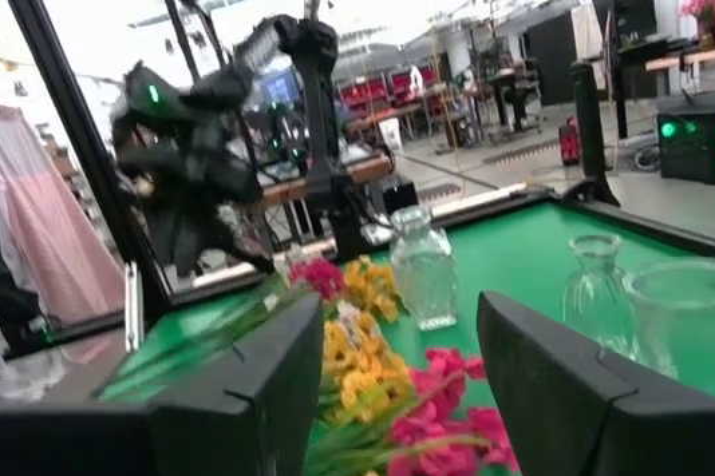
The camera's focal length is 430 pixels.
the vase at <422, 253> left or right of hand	right
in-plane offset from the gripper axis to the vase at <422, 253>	5.4 cm to the right, then 12.0 cm down
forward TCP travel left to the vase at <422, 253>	32.8 cm
